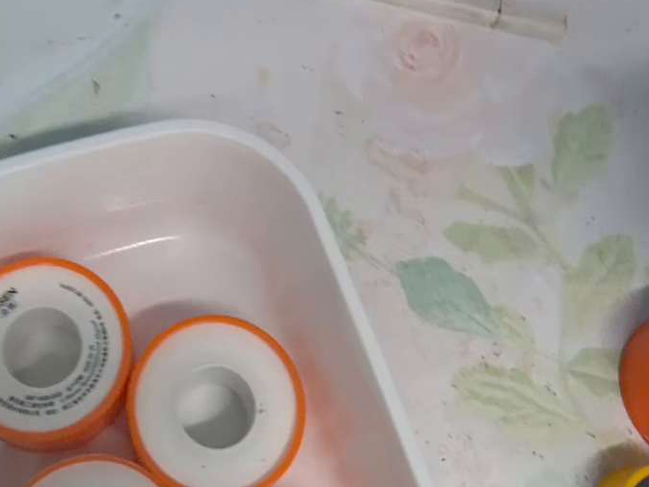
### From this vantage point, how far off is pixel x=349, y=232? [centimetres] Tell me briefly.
The camera sees pixel x=349, y=232 at a depth of 32.1 cm.

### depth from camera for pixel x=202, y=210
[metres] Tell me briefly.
Pixel x=202, y=210 appears at a camera distance of 0.283 m.

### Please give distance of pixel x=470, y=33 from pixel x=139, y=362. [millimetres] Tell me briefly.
The distance from pixel x=470, y=33 to pixel x=139, y=362 is 252 mm.

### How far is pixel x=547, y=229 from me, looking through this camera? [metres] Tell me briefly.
Measured from the camera, pixel x=547, y=229 is 0.350 m away.

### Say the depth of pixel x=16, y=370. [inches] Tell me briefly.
Pixel x=16, y=370 sits 9.3 in from the camera.

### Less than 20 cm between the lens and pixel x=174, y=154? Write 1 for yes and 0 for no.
0

